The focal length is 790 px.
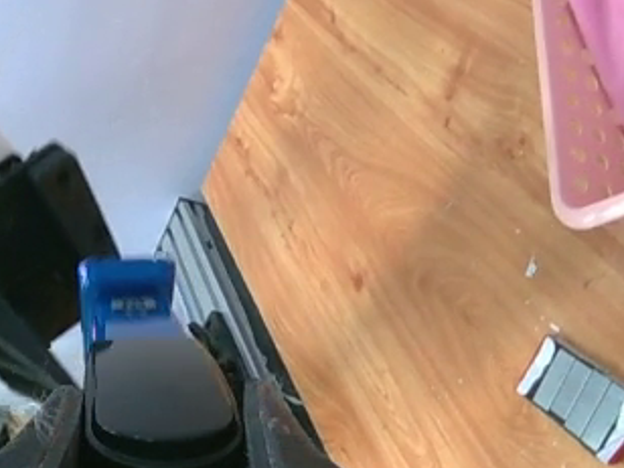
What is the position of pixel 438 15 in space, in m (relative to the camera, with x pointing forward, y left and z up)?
(0.634, -0.094, 0.166)

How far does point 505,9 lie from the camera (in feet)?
1.88

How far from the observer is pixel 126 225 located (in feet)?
3.26

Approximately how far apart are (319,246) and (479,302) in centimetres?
20.6

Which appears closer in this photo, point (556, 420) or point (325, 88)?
point (556, 420)

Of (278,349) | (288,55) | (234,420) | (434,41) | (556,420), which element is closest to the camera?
(234,420)

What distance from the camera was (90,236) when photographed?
36.2 cm

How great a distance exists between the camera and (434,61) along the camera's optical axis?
24.64 inches

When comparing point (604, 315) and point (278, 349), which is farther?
point (278, 349)

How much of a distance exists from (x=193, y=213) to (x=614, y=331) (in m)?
0.62

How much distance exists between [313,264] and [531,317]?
255mm

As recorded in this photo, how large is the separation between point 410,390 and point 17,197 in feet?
1.06

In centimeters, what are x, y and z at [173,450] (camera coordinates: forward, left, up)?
(11.9, 2.1, -3.4)

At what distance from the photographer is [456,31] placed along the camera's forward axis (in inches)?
24.06

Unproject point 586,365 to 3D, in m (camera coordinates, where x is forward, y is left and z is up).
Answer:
(0.442, -0.146, -0.072)

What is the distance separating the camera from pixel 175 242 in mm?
983

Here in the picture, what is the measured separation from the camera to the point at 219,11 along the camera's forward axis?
87.4 cm

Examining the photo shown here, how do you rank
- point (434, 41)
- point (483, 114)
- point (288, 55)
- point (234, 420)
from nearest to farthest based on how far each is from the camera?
point (234, 420) < point (483, 114) < point (434, 41) < point (288, 55)

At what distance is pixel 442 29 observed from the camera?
625 mm

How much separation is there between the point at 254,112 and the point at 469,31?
12.90 inches

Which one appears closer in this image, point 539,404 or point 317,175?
point 539,404

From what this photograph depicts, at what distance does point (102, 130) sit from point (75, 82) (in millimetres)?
68

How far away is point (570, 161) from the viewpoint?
393 millimetres
